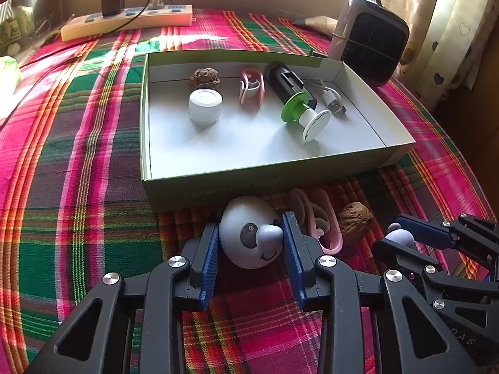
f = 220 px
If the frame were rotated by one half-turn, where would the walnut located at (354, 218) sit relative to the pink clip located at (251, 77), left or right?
left
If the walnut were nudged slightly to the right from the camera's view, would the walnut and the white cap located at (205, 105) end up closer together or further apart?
further apart
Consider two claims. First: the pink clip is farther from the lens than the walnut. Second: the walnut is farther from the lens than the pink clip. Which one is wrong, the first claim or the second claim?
the second claim
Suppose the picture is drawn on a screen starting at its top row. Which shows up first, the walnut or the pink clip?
the pink clip
